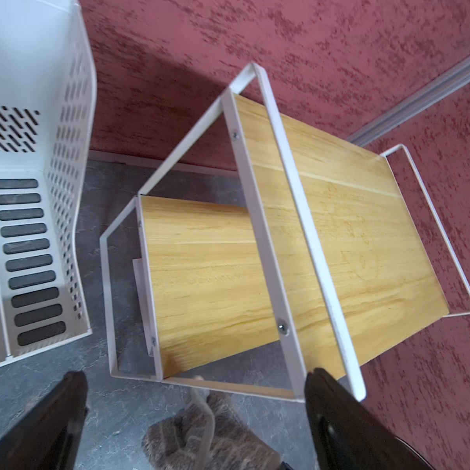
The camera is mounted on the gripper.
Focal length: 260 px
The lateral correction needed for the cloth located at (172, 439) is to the left.
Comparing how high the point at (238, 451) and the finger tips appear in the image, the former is lower.
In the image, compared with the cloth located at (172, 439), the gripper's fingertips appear higher.
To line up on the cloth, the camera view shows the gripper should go down.
